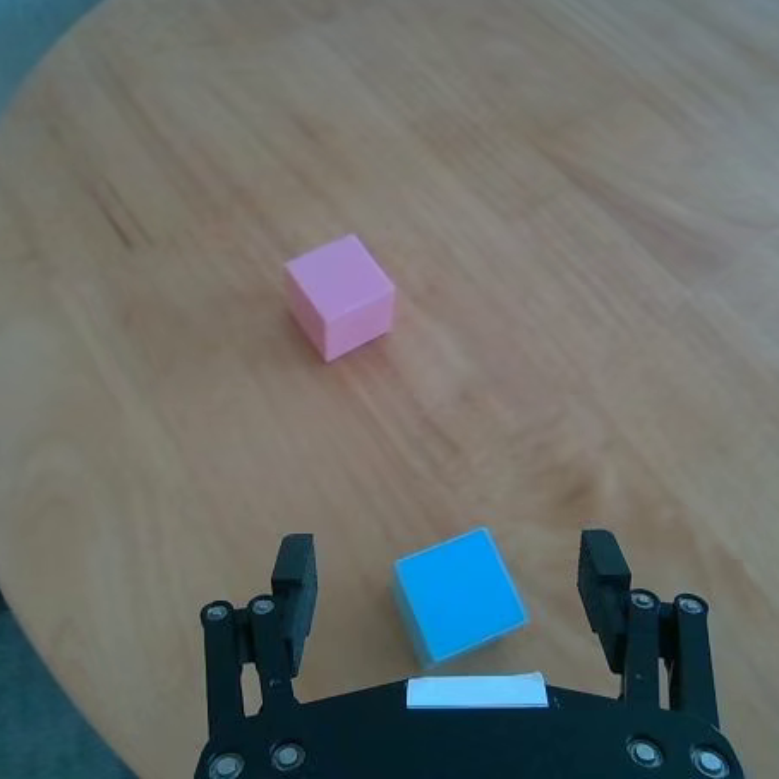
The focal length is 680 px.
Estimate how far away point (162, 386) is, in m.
0.25
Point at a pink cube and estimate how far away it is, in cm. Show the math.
Position in the image: (338, 290)
Edge pixels: (317, 249), (365, 342)
Size in pixels = √((365 − 317)² + (342 − 249)²) = 105 px
Real size ≈ 4.0 cm
Distance from the camera = focal length × real size / size in pixels = 680 × 4.0 / 105 = 25.9 cm
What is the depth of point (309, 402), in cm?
25.6
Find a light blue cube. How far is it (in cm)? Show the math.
Position in the image: (460, 603)
Edge pixels: (437, 546), (477, 646)
Size in pixels = √((477 − 437)² + (646 − 546)²) = 108 px
Real size ≈ 3.0 cm
Distance from the camera = focal length × real size / size in pixels = 680 × 3.0 / 108 = 18.9 cm
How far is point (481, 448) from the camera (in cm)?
25.3
